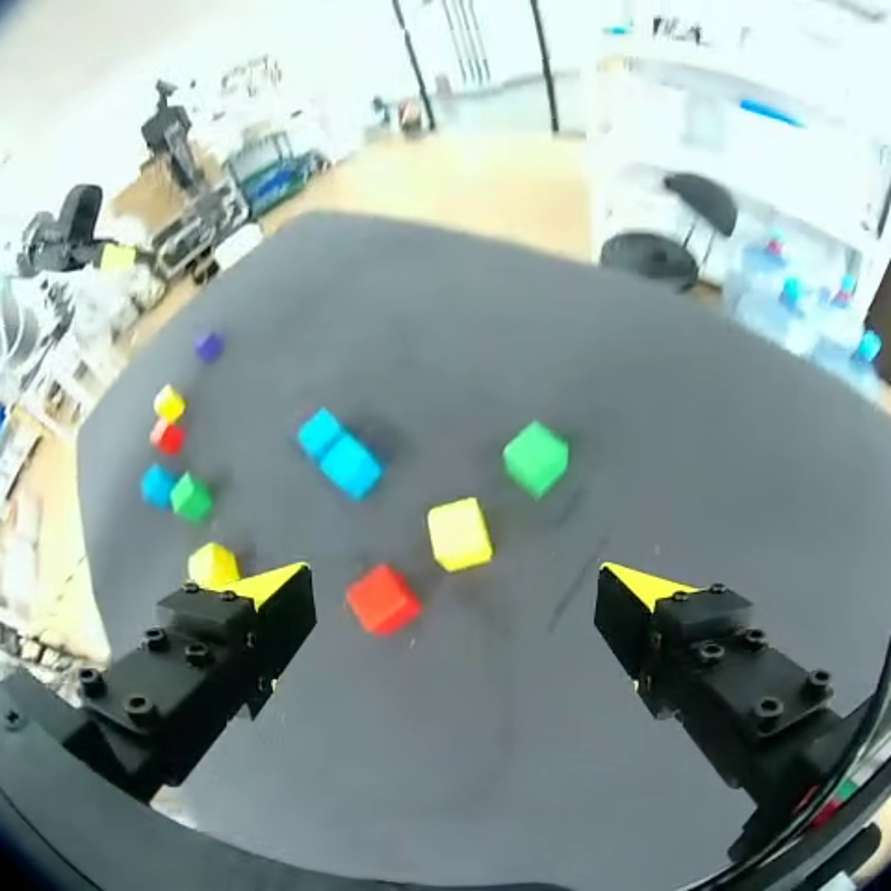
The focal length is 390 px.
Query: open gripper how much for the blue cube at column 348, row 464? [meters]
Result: Around 0.041 m, I'd say.
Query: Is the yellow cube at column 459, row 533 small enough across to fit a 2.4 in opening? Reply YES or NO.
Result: YES
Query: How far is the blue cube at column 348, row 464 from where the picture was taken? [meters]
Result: 0.276 m from the camera.
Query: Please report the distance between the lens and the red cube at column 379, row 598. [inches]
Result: Roughly 8.5 in.
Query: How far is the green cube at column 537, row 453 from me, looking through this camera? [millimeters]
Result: 251 mm or so.
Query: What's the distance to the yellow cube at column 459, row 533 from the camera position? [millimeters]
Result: I'd estimate 230 mm.
